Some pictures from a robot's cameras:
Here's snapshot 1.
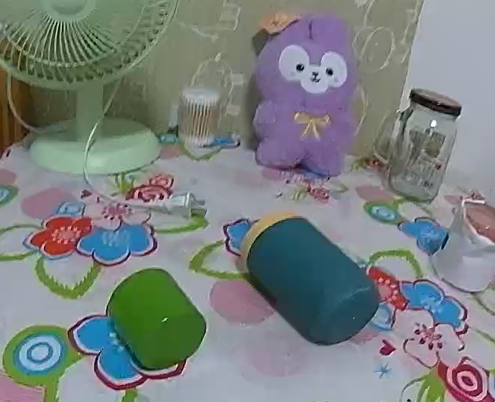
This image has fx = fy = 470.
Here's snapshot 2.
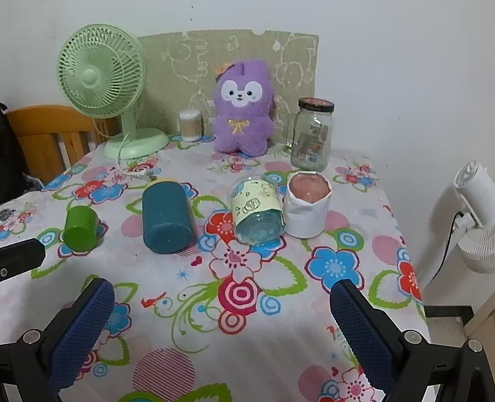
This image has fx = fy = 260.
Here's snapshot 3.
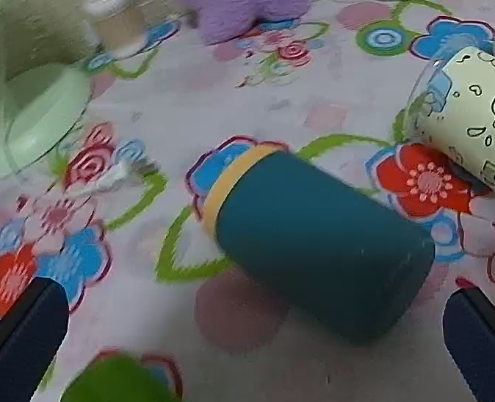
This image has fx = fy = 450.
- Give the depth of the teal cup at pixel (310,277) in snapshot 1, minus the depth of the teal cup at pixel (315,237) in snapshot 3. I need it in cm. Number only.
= 12.9
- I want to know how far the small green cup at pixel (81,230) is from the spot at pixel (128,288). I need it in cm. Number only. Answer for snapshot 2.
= 10.5
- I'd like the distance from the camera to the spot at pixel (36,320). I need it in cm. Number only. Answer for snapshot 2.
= 20.8
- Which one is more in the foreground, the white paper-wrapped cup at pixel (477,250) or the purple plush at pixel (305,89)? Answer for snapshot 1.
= white paper-wrapped cup
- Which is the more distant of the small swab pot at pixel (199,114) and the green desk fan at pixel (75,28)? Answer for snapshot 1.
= small swab pot
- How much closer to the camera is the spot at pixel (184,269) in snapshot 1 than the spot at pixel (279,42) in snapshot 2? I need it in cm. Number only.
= 13.3
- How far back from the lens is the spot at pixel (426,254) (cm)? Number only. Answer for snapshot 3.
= 19.4
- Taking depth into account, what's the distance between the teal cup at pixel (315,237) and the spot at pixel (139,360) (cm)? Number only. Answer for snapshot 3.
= 12.4
